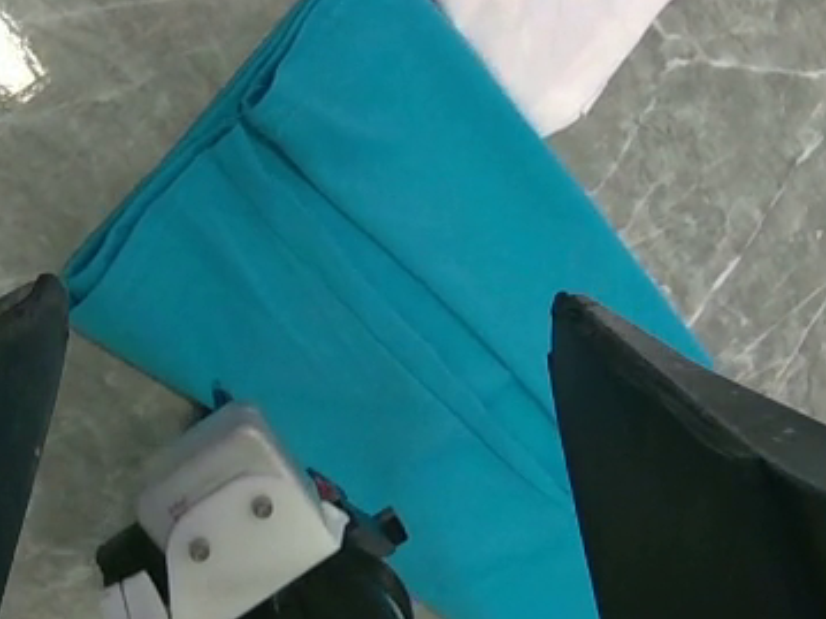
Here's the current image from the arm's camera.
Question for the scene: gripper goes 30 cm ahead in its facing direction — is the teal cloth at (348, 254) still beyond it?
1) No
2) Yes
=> 1) No
